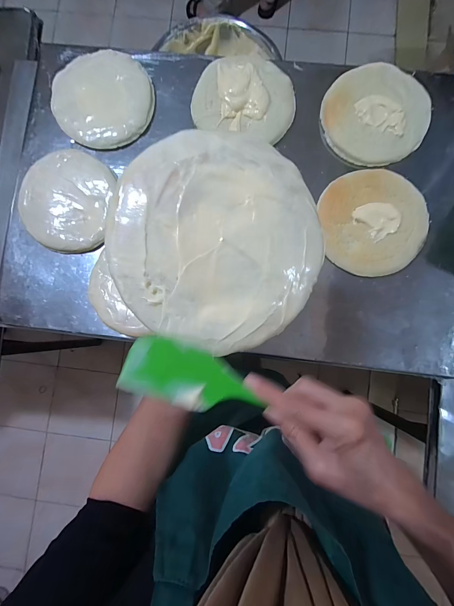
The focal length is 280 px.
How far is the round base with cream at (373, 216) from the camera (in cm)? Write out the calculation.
Opposite edges: (320, 222), (429, 222)
Actual size ≈ 20.4 cm
Size in the image = 429 - 320 = 109 px
Distance = focal length × actual size / size in the image = 280 × 20.4 / 109 = 52.4 cm
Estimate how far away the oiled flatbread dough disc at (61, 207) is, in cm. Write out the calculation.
Opposite edges: (67, 148), (67, 253)
Actual size ≈ 20.5 cm
Size in the image = 253 - 148 = 105 px
Distance = focal length × actual size / size in the image = 280 × 20.5 / 105 = 54.7 cm
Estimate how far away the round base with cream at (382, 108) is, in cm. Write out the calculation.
Opposite edges: (319, 115), (431, 115)
Actual size ≈ 21.7 cm
Size in the image = 431 - 319 = 112 px
Distance = focal length × actual size / size in the image = 280 × 21.7 / 112 = 54.2 cm
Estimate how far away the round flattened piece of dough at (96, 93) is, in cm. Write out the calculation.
Opposite edges: (50, 100), (155, 100)
Actual size ≈ 21.1 cm
Size in the image = 155 - 50 = 105 px
Distance = focal length × actual size / size in the image = 280 × 21.1 / 105 = 56.3 cm
